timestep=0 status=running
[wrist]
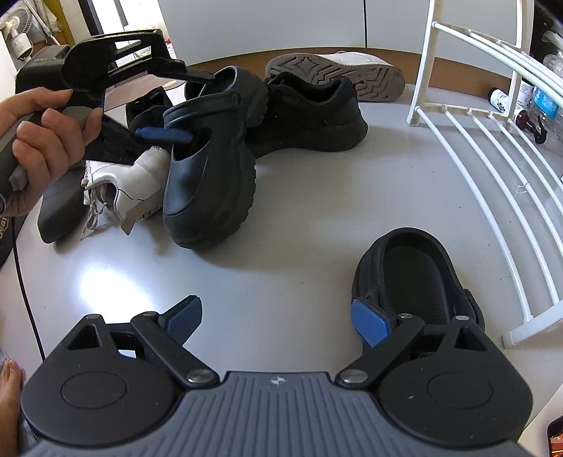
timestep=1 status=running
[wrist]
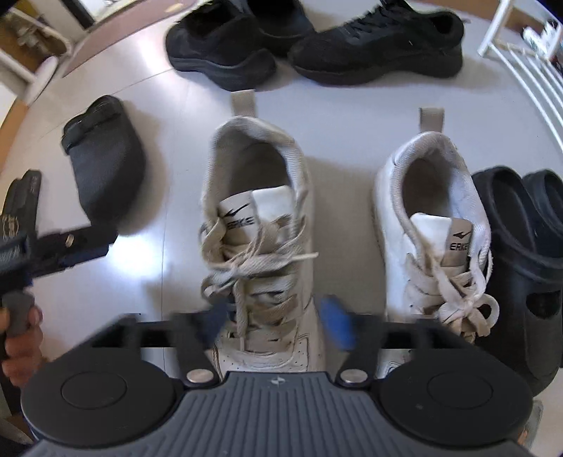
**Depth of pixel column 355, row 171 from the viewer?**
~28.4 cm

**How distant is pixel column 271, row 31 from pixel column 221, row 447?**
~47.2 cm

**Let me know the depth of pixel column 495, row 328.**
~16.8 cm

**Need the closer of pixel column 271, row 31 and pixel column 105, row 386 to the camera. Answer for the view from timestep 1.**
pixel column 105, row 386

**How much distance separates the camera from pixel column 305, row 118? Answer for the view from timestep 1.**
~31.4 cm

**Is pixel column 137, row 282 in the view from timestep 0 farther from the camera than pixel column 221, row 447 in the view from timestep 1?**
yes

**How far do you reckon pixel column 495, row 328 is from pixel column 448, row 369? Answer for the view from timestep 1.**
~19.8 cm

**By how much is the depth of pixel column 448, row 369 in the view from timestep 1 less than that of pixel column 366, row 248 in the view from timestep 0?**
22.8 cm

